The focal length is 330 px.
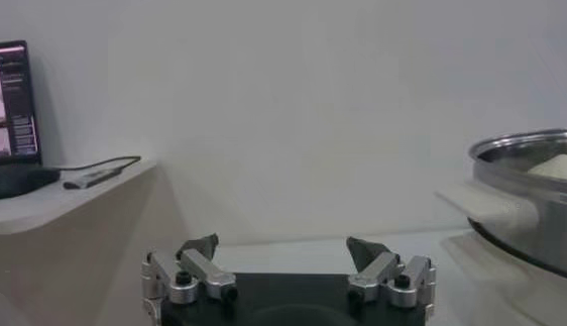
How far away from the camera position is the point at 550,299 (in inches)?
10.93

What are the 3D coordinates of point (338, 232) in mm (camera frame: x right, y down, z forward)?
(112, 142, 686)

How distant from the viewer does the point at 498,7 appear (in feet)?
1.970

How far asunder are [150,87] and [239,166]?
23.7 centimetres

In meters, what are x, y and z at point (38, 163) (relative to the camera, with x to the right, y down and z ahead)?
(-0.494, 0.000, 0.644)

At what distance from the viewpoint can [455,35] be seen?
0.612 m

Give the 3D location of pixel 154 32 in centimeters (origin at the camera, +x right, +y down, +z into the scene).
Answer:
(-25.0, -25.2, 63.0)

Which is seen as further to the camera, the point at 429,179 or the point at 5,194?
the point at 429,179

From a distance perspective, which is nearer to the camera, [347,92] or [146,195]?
[347,92]

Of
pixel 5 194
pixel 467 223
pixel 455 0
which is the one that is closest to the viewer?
pixel 5 194

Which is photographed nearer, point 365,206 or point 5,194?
point 5,194

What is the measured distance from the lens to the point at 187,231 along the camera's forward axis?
707 mm

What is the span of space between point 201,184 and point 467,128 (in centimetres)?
53.4

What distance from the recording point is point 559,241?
0.261 m

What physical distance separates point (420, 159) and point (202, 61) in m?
0.465

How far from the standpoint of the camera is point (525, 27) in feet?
1.983

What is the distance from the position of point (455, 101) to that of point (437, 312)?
384 millimetres

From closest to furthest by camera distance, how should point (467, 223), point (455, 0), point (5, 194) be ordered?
point (5, 194), point (455, 0), point (467, 223)

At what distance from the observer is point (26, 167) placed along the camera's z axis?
1.614 feet

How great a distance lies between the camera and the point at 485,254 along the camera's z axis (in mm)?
322

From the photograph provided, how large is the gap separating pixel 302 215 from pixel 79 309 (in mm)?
577

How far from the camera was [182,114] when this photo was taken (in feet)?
2.159

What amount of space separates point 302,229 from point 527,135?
1.365ft
